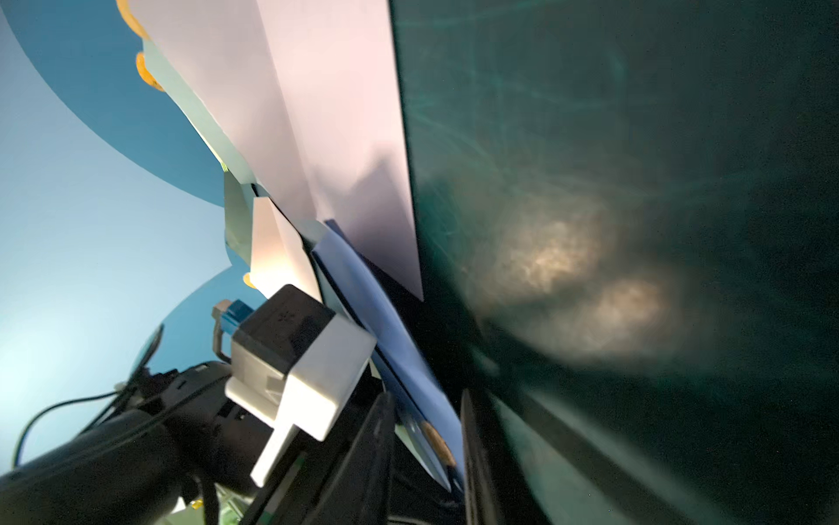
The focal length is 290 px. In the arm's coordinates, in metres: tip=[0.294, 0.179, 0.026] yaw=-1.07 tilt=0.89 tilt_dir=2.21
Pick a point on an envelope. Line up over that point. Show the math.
Envelope: pixel (363, 290)
Going straight down, the gripper lands at: (466, 375)
Offset right in the picture ~ -0.054 m
Offset up in the picture ~ 0.007 m
Picture right, in the arm's axes = (cos(yaw), sin(yaw)) = (cos(-1.07), sin(-1.07)) = (0.480, -0.877)
Picture up, in the arm's axes = (-sin(yaw), cos(yaw)) = (0.877, 0.480)
Move = offset right * picture right + offset up * picture up = -0.054 * (0.480, -0.877) + 0.007 * (0.877, 0.480) = (-0.020, 0.051) m
New position = tip + move = (0.294, 0.179) + (-0.020, 0.051) = (0.274, 0.230) m
Length of the move = sqrt((-0.020)**2 + 0.051**2) = 0.055 m
Already lined up (within 0.02 m)? 0.055 >= 0.02, so no
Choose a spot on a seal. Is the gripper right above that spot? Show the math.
Seal: pixel (437, 443)
Going straight down, the gripper lands at: (466, 375)
Offset right in the picture ~ -0.006 m
Offset up in the picture ~ -0.048 m
Picture right, in the arm's axes = (cos(yaw), sin(yaw)) = (cos(-1.07), sin(-1.07)) = (0.480, -0.877)
Picture up, in the arm's axes = (-sin(yaw), cos(yaw)) = (0.877, 0.480)
Move = offset right * picture right + offset up * picture up = -0.006 * (0.480, -0.877) + (-0.048) * (0.877, 0.480) = (-0.045, -0.018) m
New position = tip + move = (0.294, 0.179) + (-0.045, -0.018) = (0.249, 0.161) m
Length of the move = sqrt((-0.045)**2 + (-0.018)**2) = 0.048 m
Lined up (within 0.02 m)? 0.048 >= 0.02, so no
